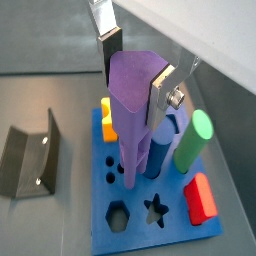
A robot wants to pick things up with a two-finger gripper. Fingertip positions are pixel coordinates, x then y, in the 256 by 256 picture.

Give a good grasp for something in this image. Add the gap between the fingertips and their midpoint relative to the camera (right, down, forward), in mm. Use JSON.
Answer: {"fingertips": [[180, 205], [213, 195]], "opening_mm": 65, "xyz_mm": [127, 96, 273]}

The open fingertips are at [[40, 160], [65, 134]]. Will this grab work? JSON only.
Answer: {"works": true}

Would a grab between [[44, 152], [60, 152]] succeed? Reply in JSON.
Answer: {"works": true}

